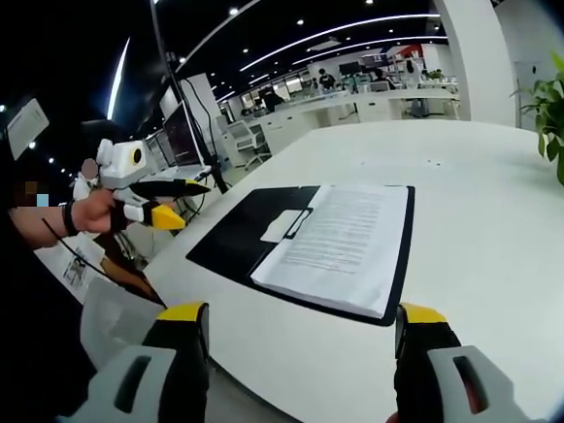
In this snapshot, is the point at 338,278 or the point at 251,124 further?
the point at 251,124

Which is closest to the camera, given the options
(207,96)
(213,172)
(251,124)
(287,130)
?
(213,172)

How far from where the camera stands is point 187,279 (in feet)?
1.317

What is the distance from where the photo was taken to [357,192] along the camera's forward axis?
1.413 feet

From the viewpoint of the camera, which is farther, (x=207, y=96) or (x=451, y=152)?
(x=207, y=96)

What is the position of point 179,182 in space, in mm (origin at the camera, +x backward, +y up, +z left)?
(-319, 50, 177)

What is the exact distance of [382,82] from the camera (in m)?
3.103

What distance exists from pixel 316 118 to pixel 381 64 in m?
2.803

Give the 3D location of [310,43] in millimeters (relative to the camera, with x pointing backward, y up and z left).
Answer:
(-4398, 4878, -682)

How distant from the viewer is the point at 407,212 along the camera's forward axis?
1.066 ft

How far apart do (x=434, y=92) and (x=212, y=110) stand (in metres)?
4.381

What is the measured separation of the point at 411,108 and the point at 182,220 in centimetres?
489.1

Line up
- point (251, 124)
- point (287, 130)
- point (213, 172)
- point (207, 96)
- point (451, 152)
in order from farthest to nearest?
point (207, 96)
point (251, 124)
point (287, 130)
point (213, 172)
point (451, 152)

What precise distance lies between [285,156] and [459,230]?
74.7cm

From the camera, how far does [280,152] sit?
0.976 m

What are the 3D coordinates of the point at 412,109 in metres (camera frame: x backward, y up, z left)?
(-3.407, 2.288, -2.772)

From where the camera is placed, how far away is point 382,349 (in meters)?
0.167

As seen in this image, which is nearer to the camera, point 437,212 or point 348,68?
point 437,212

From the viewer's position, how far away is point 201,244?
0.507 metres

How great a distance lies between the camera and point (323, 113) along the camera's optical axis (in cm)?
305.9

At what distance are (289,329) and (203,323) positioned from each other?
15.4cm

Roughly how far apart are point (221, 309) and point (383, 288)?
0.253 meters

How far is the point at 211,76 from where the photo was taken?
4.369 meters
